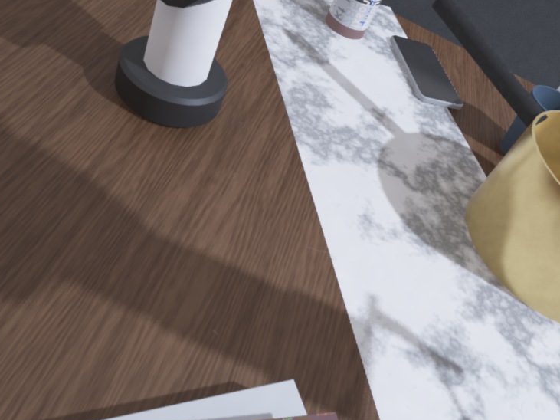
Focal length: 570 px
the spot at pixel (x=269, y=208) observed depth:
51.7 cm
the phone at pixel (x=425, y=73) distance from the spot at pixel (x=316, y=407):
53.8 cm
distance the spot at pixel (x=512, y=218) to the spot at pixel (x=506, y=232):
1.5 cm
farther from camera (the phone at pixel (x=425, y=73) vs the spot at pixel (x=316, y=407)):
The phone at pixel (x=425, y=73)
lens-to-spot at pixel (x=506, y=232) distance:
54.9 cm
